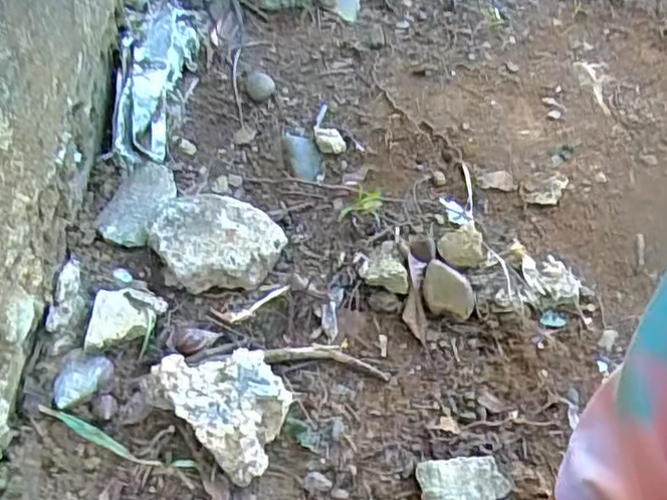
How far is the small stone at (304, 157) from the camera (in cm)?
72.9
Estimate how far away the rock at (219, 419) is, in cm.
51.4
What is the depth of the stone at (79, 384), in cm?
51.8
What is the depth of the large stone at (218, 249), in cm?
62.3
